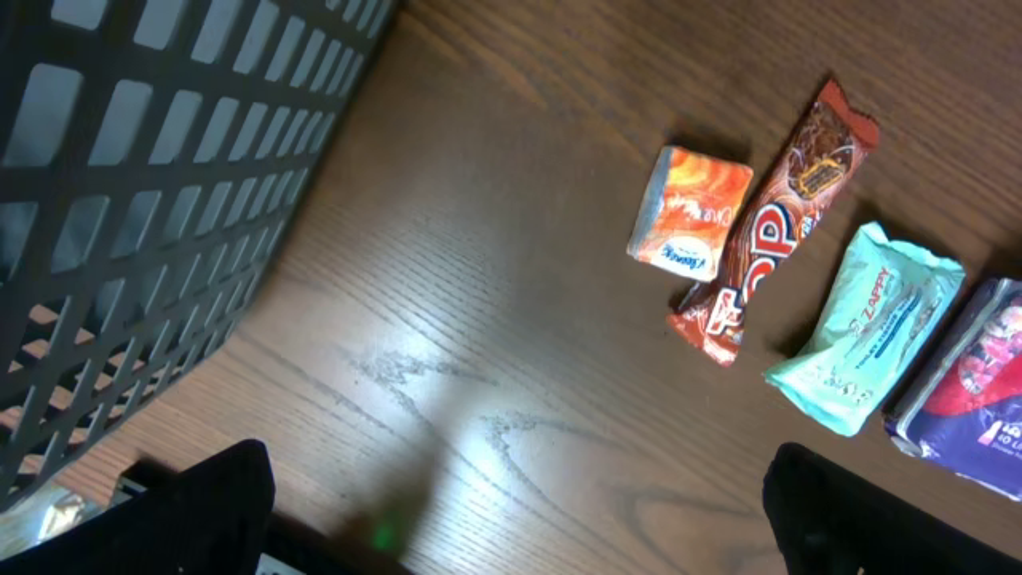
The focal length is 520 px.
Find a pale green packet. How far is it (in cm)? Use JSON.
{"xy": [896, 285], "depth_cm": 30.8}
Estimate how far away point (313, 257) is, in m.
0.369
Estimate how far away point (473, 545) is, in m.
0.412
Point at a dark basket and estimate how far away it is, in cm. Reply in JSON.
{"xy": [176, 98], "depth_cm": 16.5}
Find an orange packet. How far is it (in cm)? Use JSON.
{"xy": [697, 186], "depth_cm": 30.9}
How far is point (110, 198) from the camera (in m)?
0.160
